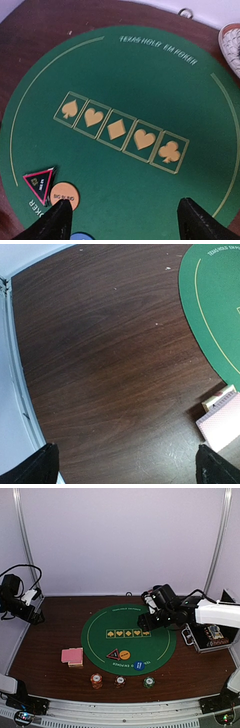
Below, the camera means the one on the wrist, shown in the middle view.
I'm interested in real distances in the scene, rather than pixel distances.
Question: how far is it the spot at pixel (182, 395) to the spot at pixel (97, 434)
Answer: 0.164 meters

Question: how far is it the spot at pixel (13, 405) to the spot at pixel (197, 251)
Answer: 0.553 meters

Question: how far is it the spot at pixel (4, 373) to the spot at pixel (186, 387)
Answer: 0.377 meters

